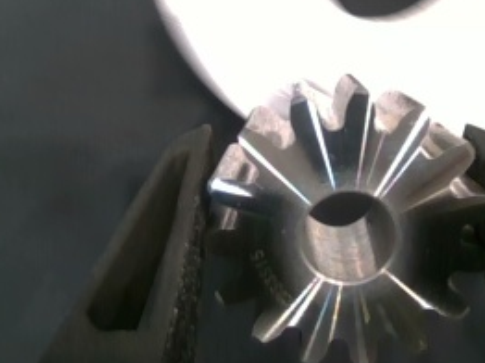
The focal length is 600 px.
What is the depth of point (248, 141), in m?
0.102
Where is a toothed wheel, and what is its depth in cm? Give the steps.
Position in the image: (348, 197)
Edge pixels: (314, 88), (396, 338)
Apparent size = sqrt((396 - 314)**2 + (338 - 88)**2) = 263 px
Real size ~ 4.6 cm
Distance from the camera = focal length * real size / apparent size = 600 * 4.6 / 263 = 10.5 cm
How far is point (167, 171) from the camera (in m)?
0.104
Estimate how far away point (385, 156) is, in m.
0.100
